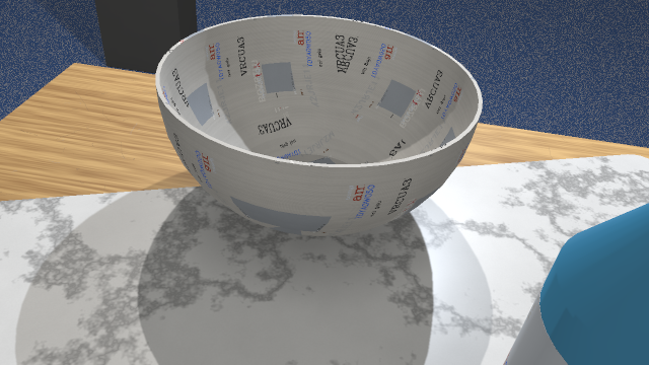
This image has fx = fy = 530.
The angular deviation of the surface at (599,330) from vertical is 30°.
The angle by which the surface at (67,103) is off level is 0°.
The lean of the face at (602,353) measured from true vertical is 0°.
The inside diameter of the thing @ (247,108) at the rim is 17cm.
